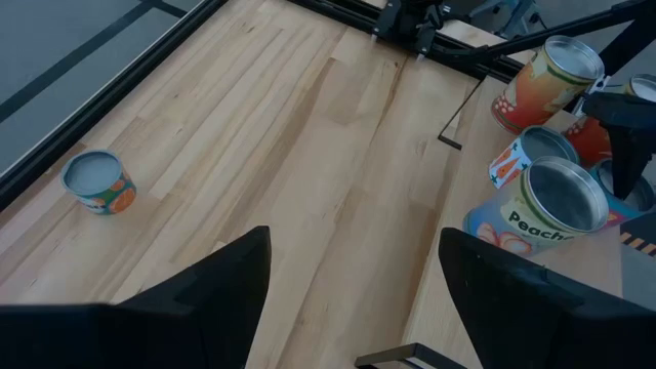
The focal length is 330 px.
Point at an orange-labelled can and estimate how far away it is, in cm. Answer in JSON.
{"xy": [564, 68], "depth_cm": 35.0}
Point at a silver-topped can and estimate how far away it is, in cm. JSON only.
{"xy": [540, 142], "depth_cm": 35.0}
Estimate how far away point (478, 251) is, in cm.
8.6
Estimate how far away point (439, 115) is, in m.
0.639
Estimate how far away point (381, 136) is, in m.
0.585
